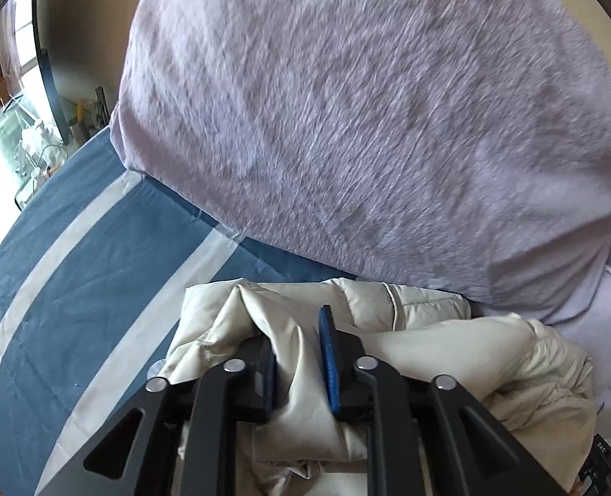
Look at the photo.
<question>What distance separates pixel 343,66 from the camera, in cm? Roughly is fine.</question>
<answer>13</answer>
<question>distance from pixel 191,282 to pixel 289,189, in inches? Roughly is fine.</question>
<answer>4</answer>
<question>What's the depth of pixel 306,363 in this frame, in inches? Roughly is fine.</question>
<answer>3</answer>
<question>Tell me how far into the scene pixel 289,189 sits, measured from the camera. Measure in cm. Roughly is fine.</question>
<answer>21</answer>
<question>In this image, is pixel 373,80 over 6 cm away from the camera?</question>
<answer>yep</answer>
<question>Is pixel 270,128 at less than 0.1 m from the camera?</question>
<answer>nope</answer>
